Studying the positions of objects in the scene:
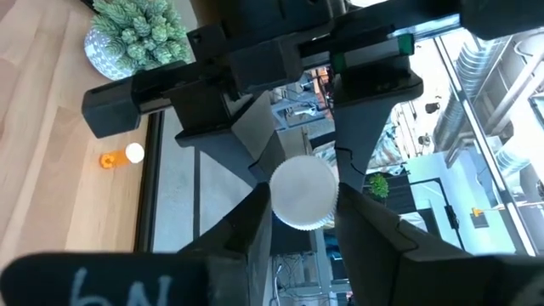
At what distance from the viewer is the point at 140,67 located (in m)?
0.394

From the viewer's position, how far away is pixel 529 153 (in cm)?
279.0

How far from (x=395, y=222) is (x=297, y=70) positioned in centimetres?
6.6

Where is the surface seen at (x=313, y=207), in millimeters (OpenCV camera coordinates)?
(16, 21, 101)

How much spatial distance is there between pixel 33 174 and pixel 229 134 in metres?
0.316

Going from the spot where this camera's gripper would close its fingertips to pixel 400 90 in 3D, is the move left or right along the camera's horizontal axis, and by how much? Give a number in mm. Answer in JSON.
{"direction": "right", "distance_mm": 37}

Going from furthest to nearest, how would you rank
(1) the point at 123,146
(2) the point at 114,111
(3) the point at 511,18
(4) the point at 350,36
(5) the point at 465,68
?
(5) the point at 465,68 > (1) the point at 123,146 > (2) the point at 114,111 > (4) the point at 350,36 > (3) the point at 511,18

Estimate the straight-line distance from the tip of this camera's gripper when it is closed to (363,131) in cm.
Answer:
3.9

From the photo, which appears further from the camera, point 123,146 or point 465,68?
point 465,68

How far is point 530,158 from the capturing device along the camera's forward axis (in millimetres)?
2803

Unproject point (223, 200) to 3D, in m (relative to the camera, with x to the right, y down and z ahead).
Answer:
(-0.369, 0.391, 2.182)

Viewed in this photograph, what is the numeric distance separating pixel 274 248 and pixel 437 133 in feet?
9.596

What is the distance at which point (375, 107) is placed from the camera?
10.5 cm

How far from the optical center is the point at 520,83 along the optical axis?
2.798 meters

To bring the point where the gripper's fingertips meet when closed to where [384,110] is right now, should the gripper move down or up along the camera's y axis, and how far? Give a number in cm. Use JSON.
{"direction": "up", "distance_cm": 3.4}

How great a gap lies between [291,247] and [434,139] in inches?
107.37

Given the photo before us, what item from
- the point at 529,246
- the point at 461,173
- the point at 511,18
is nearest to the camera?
the point at 511,18

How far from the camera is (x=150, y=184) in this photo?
0.449m

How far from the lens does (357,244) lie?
0.255 feet

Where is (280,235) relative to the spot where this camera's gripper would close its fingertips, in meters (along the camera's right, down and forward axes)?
(0.088, 0.838, 2.687)

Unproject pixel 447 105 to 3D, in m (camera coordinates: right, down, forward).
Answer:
(2.443, -0.622, 3.747)

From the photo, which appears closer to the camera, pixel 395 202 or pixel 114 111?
pixel 114 111

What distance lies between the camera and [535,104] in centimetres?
269.0

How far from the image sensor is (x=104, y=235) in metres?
0.372

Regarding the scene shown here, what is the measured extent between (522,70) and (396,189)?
1862 millimetres

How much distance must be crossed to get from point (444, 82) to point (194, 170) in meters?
3.627

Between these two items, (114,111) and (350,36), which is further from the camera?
(114,111)
